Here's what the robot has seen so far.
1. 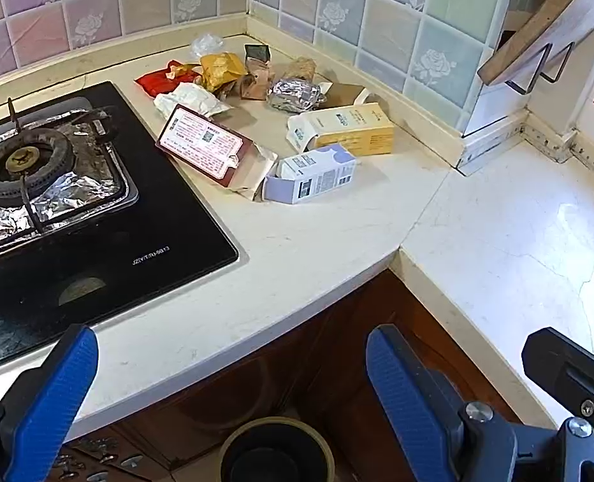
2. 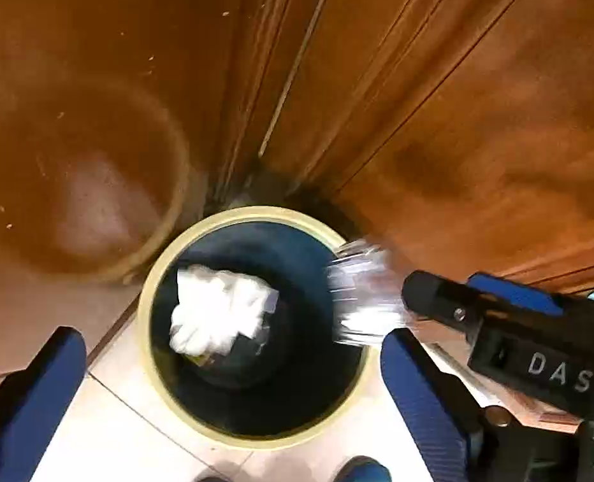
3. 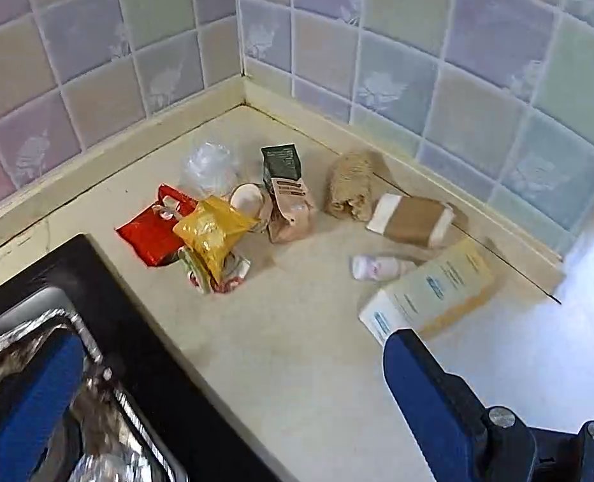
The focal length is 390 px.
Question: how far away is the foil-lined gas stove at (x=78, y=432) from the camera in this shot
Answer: I'd say 254 mm.

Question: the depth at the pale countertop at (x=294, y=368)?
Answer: Around 333 mm.

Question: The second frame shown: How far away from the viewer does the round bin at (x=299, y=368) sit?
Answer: Close to 504 mm.

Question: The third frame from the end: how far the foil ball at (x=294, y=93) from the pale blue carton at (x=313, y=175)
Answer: Around 152 mm, point to point.

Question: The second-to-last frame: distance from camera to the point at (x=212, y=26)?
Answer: 142 mm, roughly.

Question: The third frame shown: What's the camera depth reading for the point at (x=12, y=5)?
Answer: Close to 257 mm.

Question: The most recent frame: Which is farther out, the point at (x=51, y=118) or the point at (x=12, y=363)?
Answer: It would be the point at (x=51, y=118).

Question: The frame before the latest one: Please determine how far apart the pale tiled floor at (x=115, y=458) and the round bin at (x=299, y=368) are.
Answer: Best guess: 307 mm.

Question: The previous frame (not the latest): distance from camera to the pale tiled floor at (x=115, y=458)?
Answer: Approximately 473 mm.

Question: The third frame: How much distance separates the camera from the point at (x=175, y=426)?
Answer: I'd estimate 286 mm.

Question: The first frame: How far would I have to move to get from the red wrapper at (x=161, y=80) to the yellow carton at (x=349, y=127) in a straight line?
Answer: It comes to 302 mm.

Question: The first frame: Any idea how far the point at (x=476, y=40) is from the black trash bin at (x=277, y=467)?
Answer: 966 mm

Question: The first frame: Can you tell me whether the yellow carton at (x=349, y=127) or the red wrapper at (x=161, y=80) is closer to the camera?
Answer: Should be the yellow carton.

